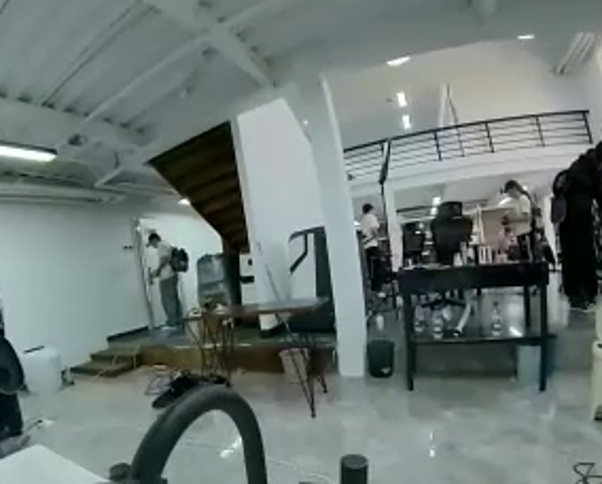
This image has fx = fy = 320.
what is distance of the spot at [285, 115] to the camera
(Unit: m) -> Maybe 4.592 m.
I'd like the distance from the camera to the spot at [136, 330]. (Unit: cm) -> I'd say 482.3 cm.
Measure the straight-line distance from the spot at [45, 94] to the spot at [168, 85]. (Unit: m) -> Somewhere around 1.144 m.
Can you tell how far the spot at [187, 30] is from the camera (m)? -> I'd estimate 2.308 m.
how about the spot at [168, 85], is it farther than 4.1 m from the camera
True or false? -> false
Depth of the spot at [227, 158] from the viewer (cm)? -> Around 417.8 cm.
